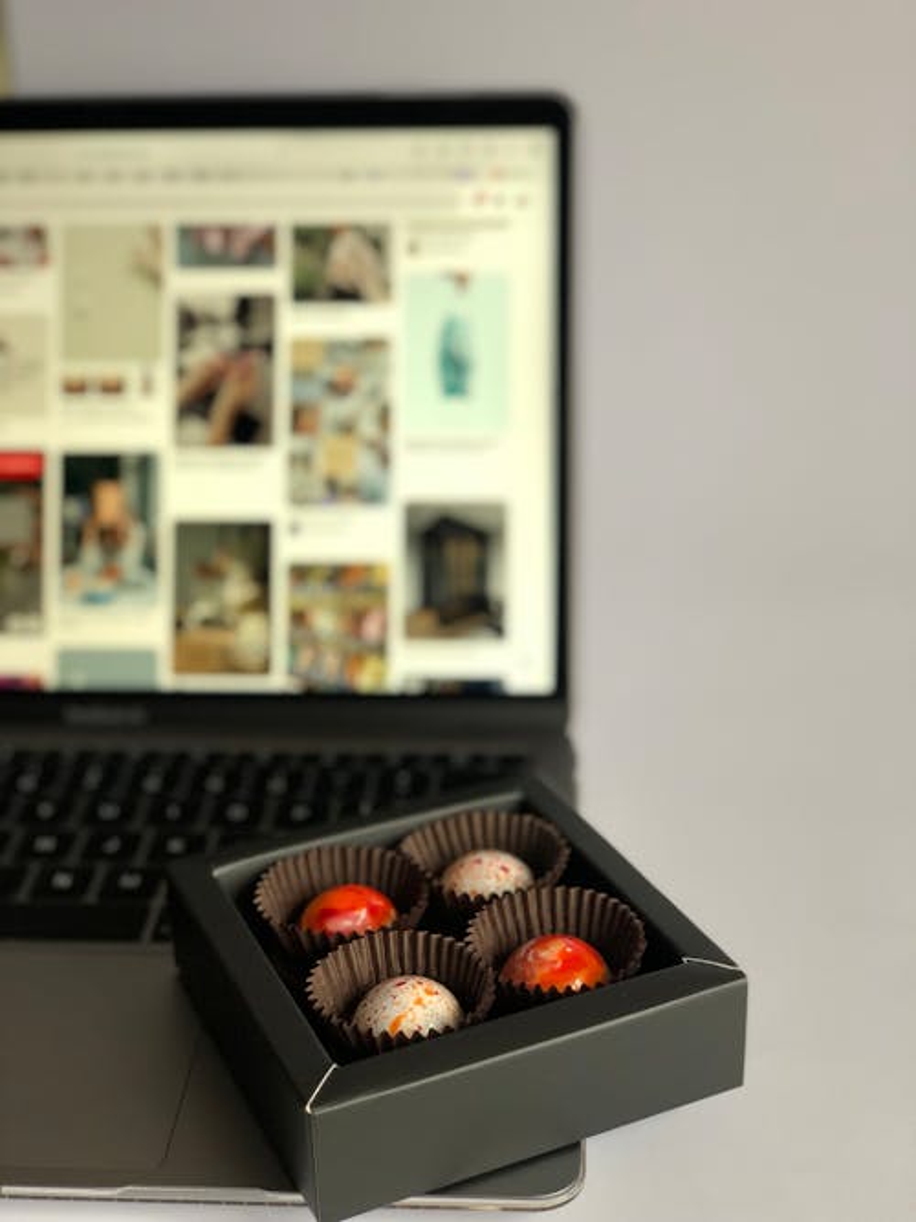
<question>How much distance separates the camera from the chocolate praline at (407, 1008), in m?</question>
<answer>0.491 meters</answer>
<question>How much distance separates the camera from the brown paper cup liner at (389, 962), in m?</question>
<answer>0.519 meters</answer>
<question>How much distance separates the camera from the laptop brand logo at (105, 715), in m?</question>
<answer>0.704 meters</answer>
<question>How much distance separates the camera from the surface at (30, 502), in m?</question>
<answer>0.710 meters</answer>
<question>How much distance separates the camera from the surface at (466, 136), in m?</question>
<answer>0.695 meters</answer>
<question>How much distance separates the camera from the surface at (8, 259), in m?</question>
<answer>0.705 meters</answer>
